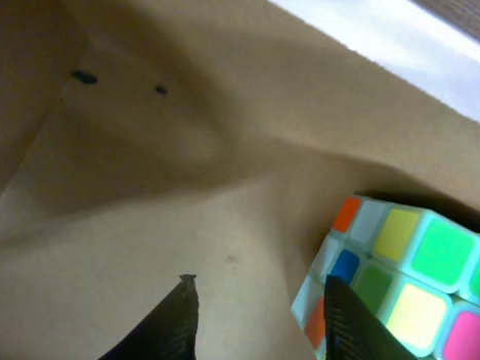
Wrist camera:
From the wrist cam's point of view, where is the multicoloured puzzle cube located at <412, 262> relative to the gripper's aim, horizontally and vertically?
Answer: Slide 43 mm right and 14 mm up.
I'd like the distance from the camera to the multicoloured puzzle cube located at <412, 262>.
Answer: 88 mm or so.
